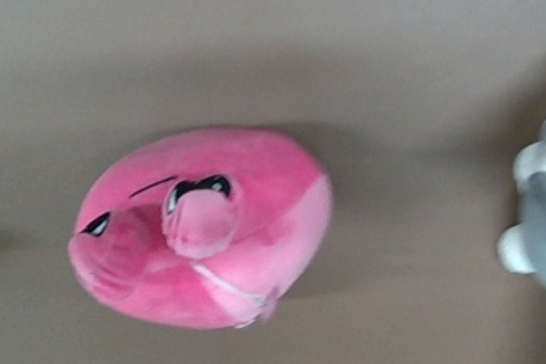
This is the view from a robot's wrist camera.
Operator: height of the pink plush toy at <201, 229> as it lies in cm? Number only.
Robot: 18.9
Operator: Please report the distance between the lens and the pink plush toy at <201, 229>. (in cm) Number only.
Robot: 34.7
